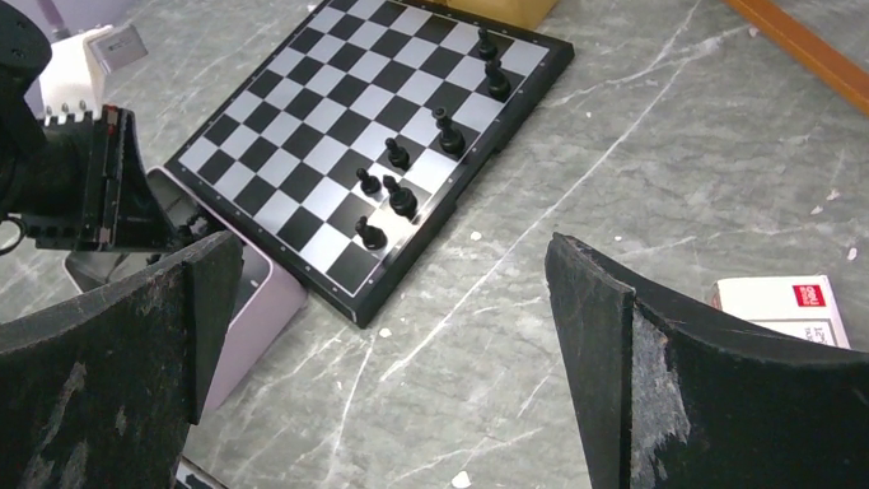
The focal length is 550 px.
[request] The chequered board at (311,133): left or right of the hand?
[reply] Left.
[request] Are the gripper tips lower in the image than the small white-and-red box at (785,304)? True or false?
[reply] False.
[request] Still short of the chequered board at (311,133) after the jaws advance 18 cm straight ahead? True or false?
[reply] True.
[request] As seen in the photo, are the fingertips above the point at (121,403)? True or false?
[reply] True.
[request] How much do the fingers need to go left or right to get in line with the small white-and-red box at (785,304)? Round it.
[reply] Right: 20 cm.
